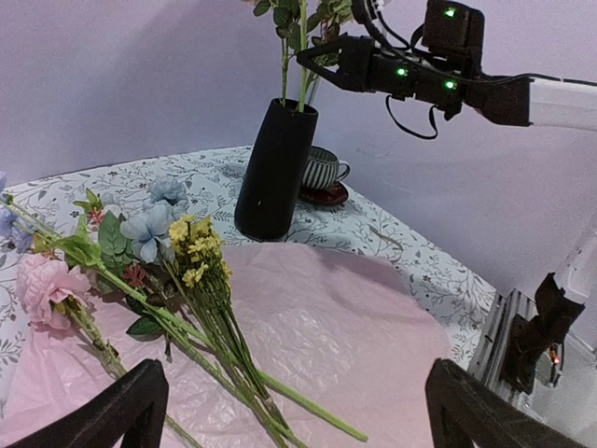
**Figure out whether the black vase or the red saucer is nearer the camera.**
The black vase.

**How long is the black vase from one end to the other? No need to be exact.**
Roughly 22 cm.

**What would you say the width of the black vase is? No need to be exact.**
Roughly 8 cm.

